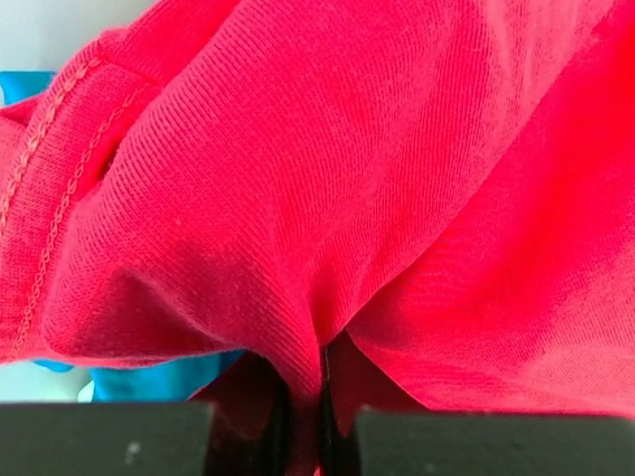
<question>camera to the surface at x=329, y=27 distance pls
Reply in plain English.</question>
<answer>That's 0.090 m.</answer>
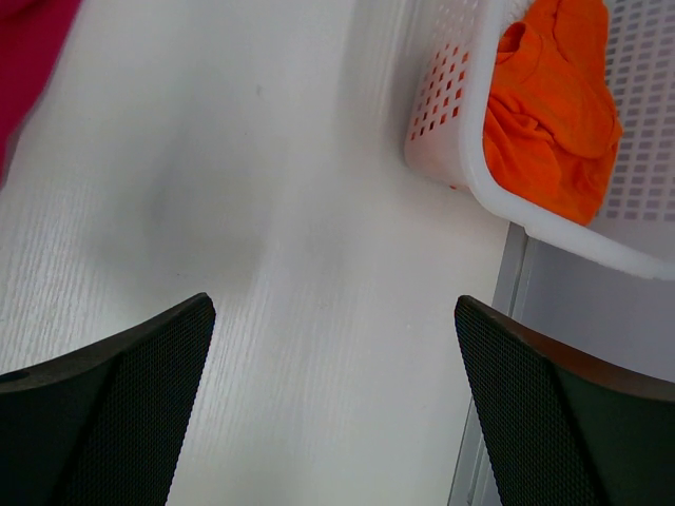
<question>camera to the surface at x=381, y=341 distance pls
Reply in plain English.</question>
<answer>That's 0.305 m.</answer>
